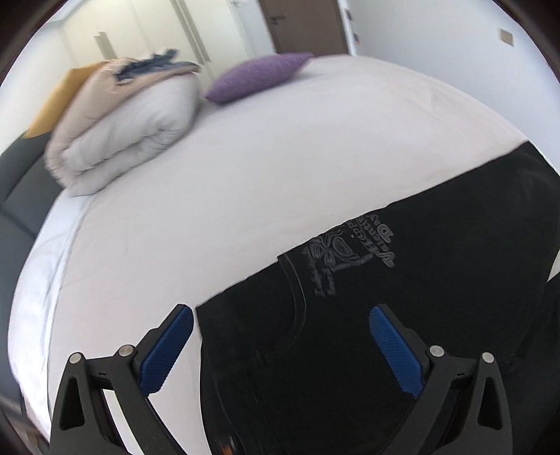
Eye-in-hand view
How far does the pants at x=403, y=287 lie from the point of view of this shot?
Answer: Around 17.1 cm.
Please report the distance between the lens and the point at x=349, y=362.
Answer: About 15.2 cm from the camera.
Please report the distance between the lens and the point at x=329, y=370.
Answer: The depth is 15.3 cm.
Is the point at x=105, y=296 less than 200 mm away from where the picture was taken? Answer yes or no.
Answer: no
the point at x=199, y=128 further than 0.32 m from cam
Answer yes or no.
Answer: yes
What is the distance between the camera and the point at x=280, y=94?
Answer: Roughly 51.6 cm from the viewpoint.
